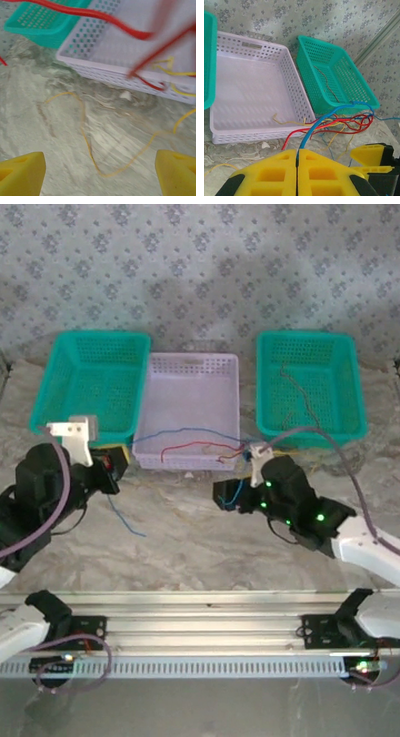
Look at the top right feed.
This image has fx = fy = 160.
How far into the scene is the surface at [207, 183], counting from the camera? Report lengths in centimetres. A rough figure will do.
30 cm

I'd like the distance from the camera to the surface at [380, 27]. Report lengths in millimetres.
792 mm

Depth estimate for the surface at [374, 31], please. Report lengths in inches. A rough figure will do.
32 in

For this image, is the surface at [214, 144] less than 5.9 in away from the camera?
no

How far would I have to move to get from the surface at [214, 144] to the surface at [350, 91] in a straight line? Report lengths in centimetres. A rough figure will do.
55 cm

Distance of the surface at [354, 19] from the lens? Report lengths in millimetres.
698 mm

